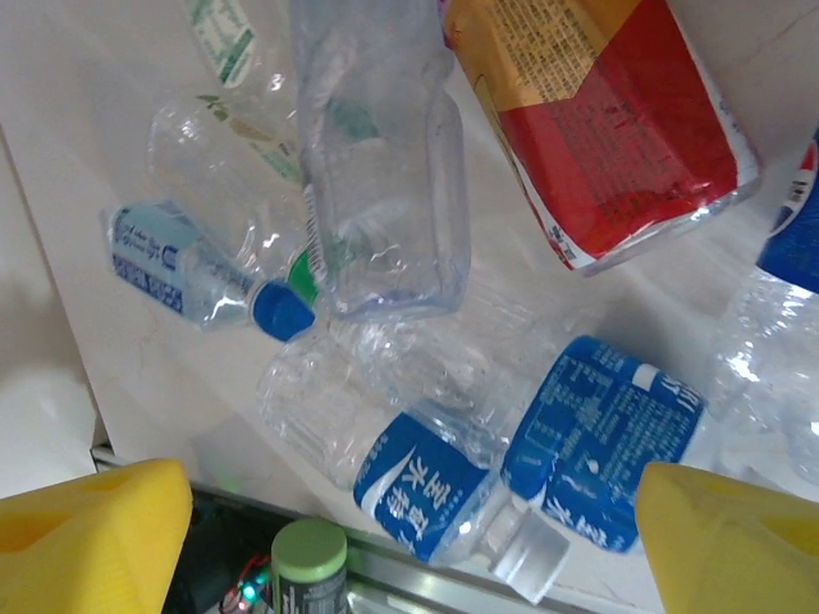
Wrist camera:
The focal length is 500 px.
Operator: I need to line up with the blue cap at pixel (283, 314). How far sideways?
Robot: Left 7 centimeters
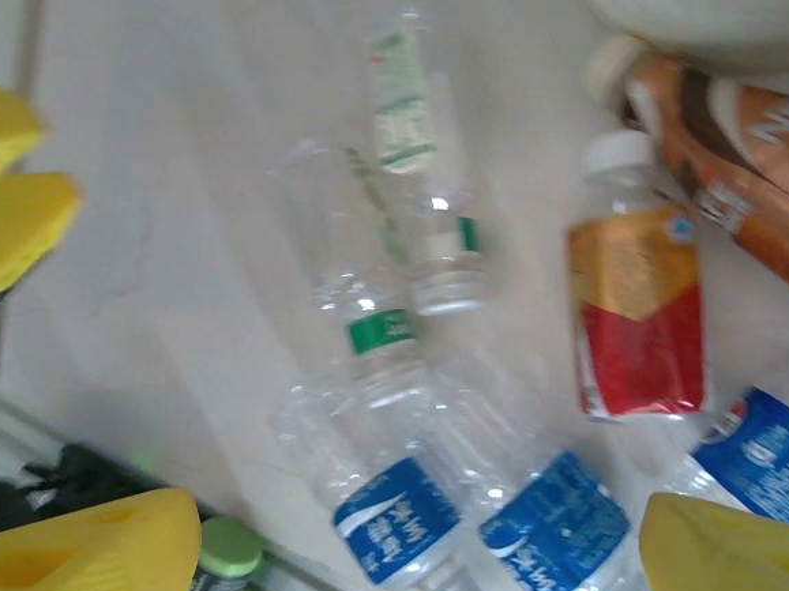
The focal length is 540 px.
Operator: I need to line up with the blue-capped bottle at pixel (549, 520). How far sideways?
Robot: Right 6 centimeters
